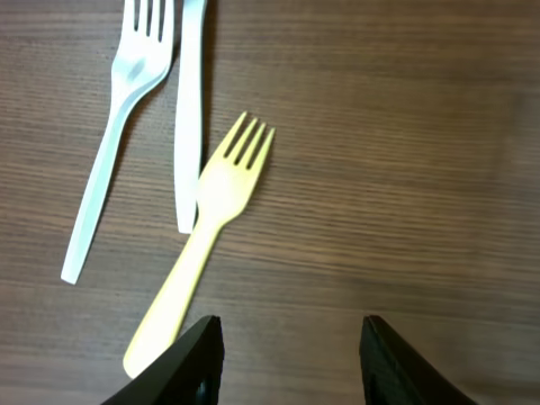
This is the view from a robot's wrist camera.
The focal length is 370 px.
| the white plastic fork seen at (143,57) left-right relation to gripper | left |
| wrist cam up-down from the tool axis to the white plastic fork seen at (143,57) (meters) | up by 0.058 |
